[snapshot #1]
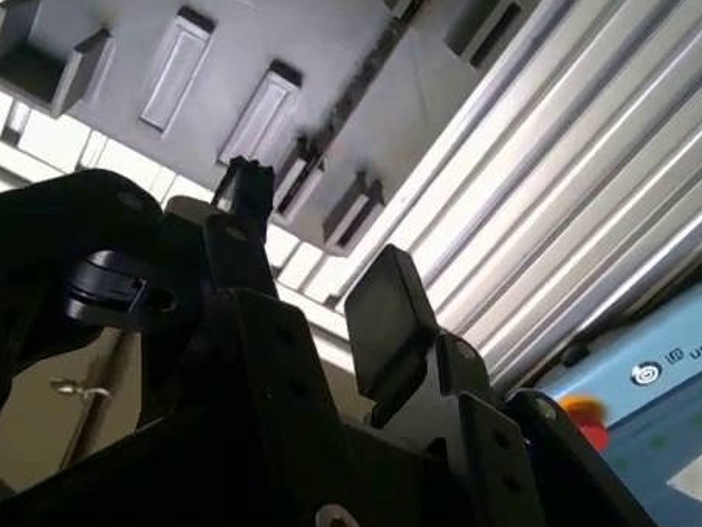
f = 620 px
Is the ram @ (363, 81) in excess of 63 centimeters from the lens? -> no
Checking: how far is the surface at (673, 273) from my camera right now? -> From the lens, the surface at (673, 273) is about 37.1 centimeters away.
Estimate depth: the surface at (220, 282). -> The camera is separated from the surface at (220, 282) by 9.7 centimeters.
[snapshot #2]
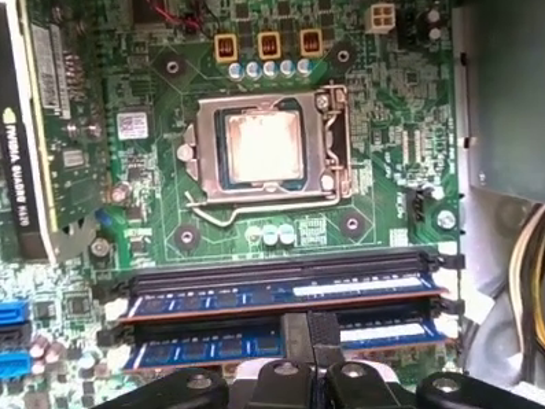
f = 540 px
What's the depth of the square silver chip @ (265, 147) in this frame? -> The z-distance from the camera to the square silver chip @ (265, 147) is 23.6 centimeters.
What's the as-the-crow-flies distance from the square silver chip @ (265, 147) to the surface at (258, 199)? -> The 3D distance between the square silver chip @ (265, 147) and the surface at (258, 199) comes to 2.3 centimeters.
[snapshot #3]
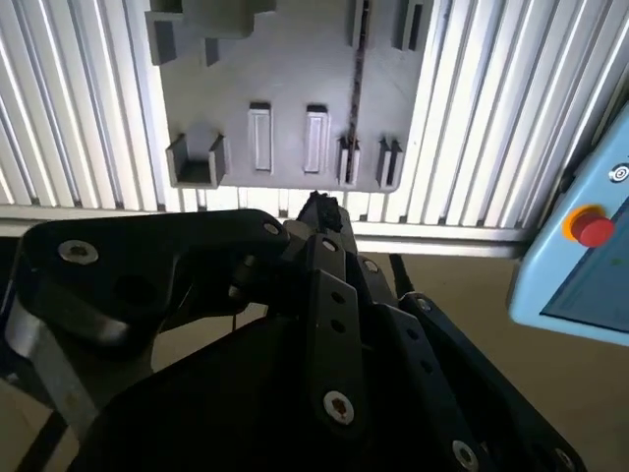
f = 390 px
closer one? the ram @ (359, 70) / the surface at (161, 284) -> In this photo, of the ram @ (359, 70) and the surface at (161, 284), the one closer to the camera is the surface at (161, 284).
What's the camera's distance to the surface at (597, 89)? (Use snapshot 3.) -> The range from the camera to the surface at (597, 89) is 32.3 centimeters.
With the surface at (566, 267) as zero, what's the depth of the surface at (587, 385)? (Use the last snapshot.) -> From the viewpoint, the surface at (587, 385) is farther than the surface at (566, 267) by approximately 129.8 centimeters.
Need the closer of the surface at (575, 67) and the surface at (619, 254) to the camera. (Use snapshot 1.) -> Looking at the surface at (575, 67) and the surface at (619, 254), the camera sits closer to the surface at (575, 67).
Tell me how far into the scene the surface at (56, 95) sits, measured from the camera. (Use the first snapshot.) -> Looking through the camera, the surface at (56, 95) is about 24.8 centimeters away.
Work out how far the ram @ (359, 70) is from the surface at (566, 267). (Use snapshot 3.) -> Going straight from the ram @ (359, 70) to the surface at (566, 267) covers 27.0 centimeters.
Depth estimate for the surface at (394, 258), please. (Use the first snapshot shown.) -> The range from the camera to the surface at (394, 258) is 14.8 centimeters.
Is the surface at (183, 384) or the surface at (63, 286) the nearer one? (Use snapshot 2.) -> In the depth comparison of the surface at (183, 384) and the surface at (63, 286), the closer one is the surface at (183, 384).
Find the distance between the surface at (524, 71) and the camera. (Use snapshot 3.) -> The distance between the camera and the surface at (524, 71) comes out to 31.5 centimeters.
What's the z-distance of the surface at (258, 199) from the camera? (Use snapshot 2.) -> From the lens, the surface at (258, 199) is about 24.0 centimeters away.
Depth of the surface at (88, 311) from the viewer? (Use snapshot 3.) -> The surface at (88, 311) is at a depth of 6.3 centimeters.
